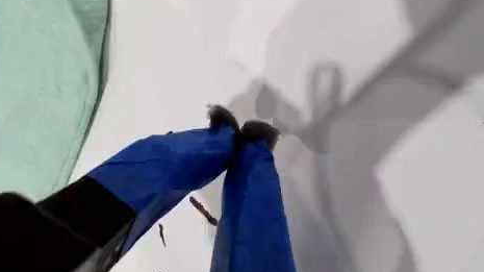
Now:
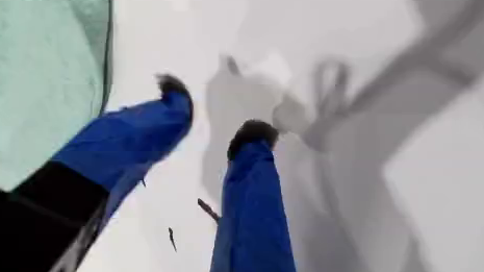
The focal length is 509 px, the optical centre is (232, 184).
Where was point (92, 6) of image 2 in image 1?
[90, 2]
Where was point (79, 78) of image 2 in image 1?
[73, 71]
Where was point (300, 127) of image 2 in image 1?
[296, 129]
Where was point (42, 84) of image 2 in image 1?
[34, 75]
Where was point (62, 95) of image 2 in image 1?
[55, 87]
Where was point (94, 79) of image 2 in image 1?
[88, 75]
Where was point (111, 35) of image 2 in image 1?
[108, 29]
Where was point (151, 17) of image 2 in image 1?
[150, 13]
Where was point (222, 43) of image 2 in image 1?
[221, 44]
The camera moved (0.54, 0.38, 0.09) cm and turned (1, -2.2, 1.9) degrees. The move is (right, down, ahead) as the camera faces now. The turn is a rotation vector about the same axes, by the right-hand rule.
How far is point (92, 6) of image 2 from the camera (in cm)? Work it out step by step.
In image 1: (90, 2)
Lens distortion: small
With the camera's turn undone = (90, 2) rotated by (-1, 2.2, -1.9) degrees = (106, 18)
Disparity in x = 106 - 92 = 14 px
Pixels from centre = 106 - 232 = -126 px
Depth = (focal length * move right - pixels from centre * move ahead) / disparity = (509 * 0.54 - (-126) * 0.09) / 14 = (274.86 - (-11.34)) / 14 = 286.2 / 14 = 20.4 cm
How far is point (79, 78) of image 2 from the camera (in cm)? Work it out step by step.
In image 1: (73, 71)
Lens distortion: small
With the camera's turn undone = (73, 71) rotated by (-1, 2.2, -1.9) degrees = (91, 86)
Disparity in x = 91 - 79 = 12 px
Pixels from centre = 91 - 232 = -141 px
Depth = (focal length * move right - pixels from centre * move ahead) / disparity = (509 * 0.54 - (-141) * 0.09) / 12 = (274.86 - (-12.69)) / 12 = 287.55 / 12 = 24.0 cm
